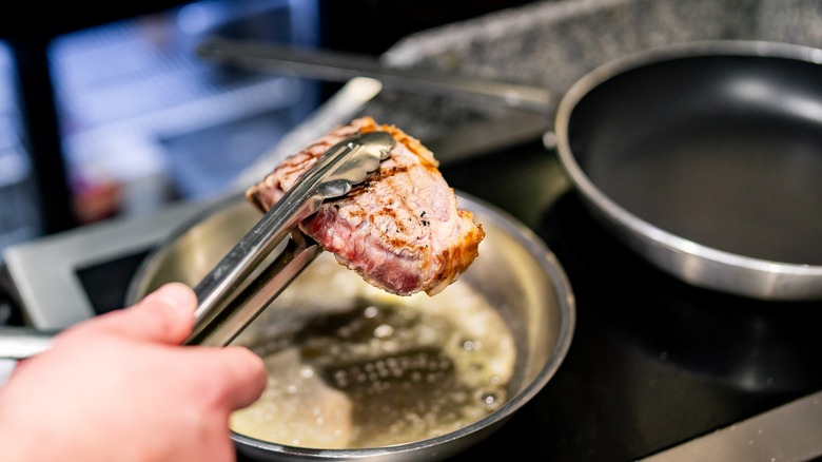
The pan handle near (365, 69) appears at a camera distance of 73 cm.
From the look of it, the stainless steel pan near (487, 278) is 68 cm from the camera.
The distance separating the stainless steel pan near (487, 278) and the steak near (385, 215) is roughly 14 cm.
The depth of the steak near (385, 215) is 55 cm.
